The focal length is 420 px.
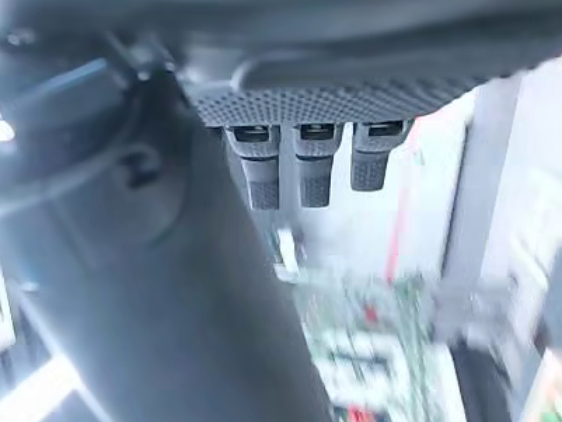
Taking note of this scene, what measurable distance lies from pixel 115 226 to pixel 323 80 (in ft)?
0.125

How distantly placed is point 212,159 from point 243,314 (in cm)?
2.7

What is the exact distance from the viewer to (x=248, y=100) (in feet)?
0.293

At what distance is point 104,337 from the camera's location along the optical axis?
63mm

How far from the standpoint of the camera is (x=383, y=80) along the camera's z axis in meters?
0.070

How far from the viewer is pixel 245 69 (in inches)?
2.54

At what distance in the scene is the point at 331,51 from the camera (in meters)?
0.059

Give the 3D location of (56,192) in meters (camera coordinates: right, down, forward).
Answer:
(-0.031, -0.003, 0.057)

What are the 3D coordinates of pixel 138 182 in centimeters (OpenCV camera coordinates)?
(-2.0, -0.4, 5.9)

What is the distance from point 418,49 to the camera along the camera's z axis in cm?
5.9

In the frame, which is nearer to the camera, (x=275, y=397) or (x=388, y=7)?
(x=388, y=7)

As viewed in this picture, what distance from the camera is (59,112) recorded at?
0.056m

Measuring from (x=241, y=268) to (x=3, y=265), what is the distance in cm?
3.7

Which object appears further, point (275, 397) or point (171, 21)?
point (275, 397)

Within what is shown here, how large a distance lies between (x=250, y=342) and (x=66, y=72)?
1.96 inches

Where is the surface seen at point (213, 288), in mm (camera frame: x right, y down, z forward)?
(-11, 12, 67)

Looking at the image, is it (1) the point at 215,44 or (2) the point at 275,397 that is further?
(2) the point at 275,397

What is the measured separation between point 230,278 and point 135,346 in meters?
0.019

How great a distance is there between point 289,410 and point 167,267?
40mm

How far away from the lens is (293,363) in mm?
81

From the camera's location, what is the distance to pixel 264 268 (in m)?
0.078
